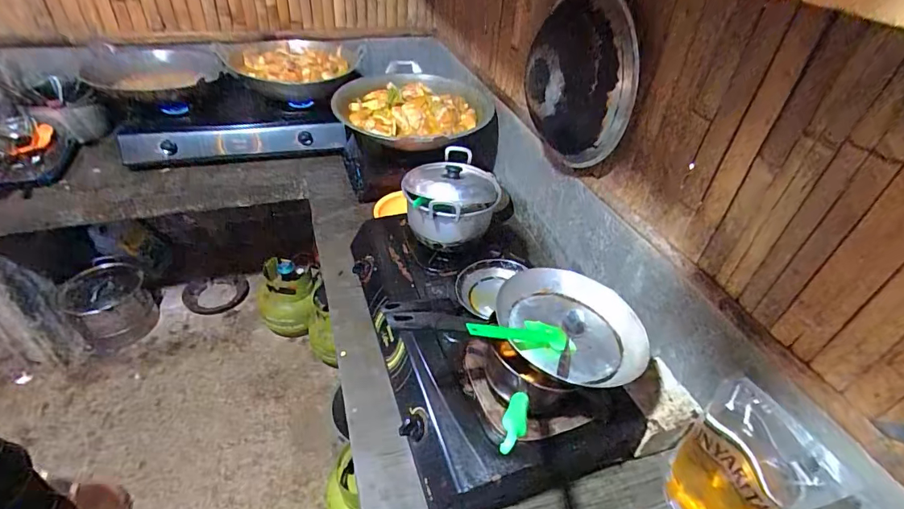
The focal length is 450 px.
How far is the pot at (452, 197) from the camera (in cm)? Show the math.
Opposite edges: (410, 228), (494, 175)
True size ≈ 21.1 cm
Size in pixels = √((494 − 410)² + (228 − 175)²) = 99 px
Depth = focal length × true size ÷ size in pixels = 450 × 21.1 ÷ 99 = 95.9 cm
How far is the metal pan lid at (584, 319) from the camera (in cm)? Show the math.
Opposite edges: (500, 287), (648, 365)
True size ≈ 27.0 cm
Size in pixels = √((648 − 500)² + (365 − 287)²) = 167 px
Depth = focal length × true size ÷ size in pixels = 450 × 27.0 ÷ 167 = 72.8 cm
